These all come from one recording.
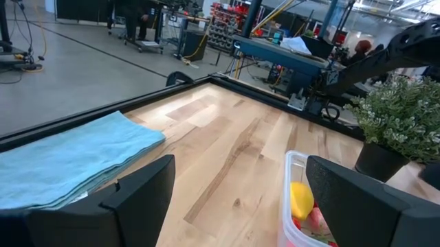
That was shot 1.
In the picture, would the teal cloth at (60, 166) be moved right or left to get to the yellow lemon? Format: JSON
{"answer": "right"}

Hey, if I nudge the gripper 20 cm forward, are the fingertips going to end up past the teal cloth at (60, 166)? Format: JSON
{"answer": true}

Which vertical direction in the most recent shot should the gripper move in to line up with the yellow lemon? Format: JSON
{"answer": "down"}

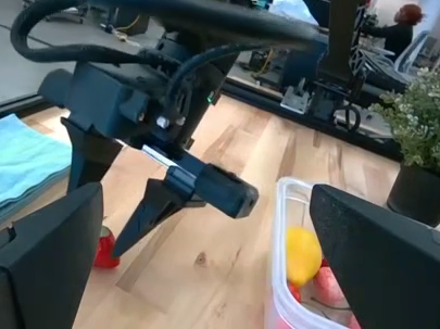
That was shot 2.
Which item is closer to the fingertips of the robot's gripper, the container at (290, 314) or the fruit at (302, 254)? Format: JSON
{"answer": "container"}

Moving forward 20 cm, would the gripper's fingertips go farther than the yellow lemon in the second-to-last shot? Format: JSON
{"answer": true}

